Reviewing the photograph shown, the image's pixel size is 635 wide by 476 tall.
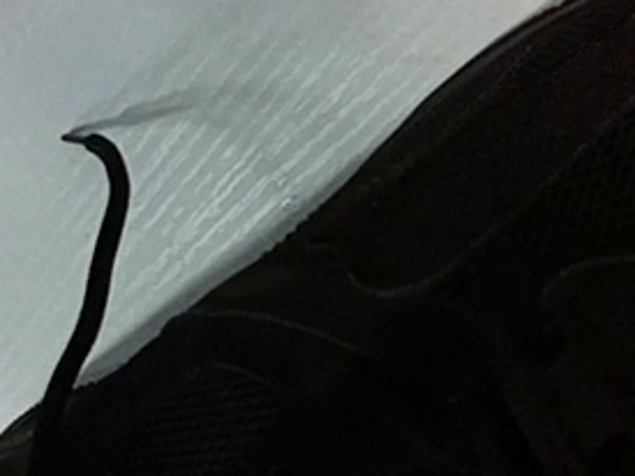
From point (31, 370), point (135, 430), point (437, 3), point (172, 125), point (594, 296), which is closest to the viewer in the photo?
point (594, 296)

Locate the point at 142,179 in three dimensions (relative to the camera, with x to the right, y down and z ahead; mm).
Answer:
(-44, -15, 194)

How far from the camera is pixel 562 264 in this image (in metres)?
0.09

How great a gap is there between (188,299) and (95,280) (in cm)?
2.8

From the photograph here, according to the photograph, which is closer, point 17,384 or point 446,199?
point 446,199

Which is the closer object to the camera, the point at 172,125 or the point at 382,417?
the point at 382,417

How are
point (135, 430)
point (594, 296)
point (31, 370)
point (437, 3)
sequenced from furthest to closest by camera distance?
point (31, 370), point (437, 3), point (135, 430), point (594, 296)

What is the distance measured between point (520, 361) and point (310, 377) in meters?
0.03

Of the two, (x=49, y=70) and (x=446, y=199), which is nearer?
(x=446, y=199)

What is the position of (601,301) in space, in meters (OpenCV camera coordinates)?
(0.033, 0.007, 0.088)

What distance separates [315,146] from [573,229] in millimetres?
91

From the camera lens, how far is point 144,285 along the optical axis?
201 mm

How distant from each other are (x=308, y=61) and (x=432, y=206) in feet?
0.25

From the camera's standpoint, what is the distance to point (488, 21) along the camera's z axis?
0.507 feet

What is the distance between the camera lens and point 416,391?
9.6 centimetres

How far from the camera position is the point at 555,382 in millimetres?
91

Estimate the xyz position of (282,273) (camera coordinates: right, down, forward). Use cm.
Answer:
(-0.5, 0.5, 11.5)

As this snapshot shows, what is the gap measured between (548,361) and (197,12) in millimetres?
124

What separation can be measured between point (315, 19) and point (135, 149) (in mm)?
57

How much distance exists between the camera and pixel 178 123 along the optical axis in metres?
0.19

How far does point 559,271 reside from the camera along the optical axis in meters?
0.09

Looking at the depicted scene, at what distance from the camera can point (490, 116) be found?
4.20 inches

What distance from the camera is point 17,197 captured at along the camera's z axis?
0.21m
